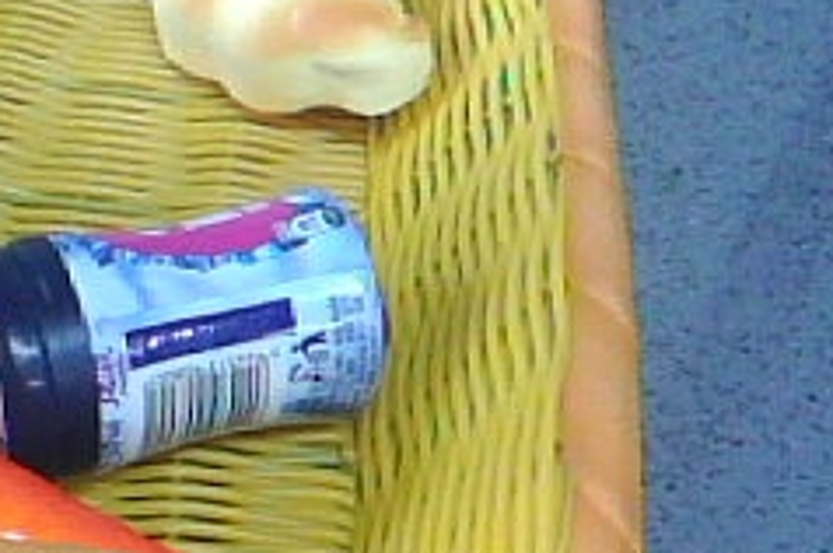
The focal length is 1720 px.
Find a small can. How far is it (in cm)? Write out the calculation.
Pixel: (110, 348)
Edges: (149, 234), (191, 443)
Size in pixels = sqrt((191 - 149)**2 + (443 - 234)**2) = 213 px
True size ~ 4.1 cm
Depth = focal length * true size / size in pixels = 1720 * 4.1 / 213 = 33.1 cm
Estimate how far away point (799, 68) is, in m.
0.513
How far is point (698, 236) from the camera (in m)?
0.450
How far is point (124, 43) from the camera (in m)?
0.470
